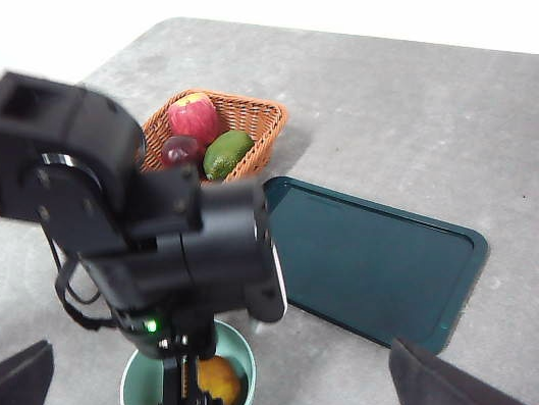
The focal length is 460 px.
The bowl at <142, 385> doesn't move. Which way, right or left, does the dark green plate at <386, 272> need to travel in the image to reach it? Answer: left
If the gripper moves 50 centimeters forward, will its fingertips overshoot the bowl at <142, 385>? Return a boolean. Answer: True
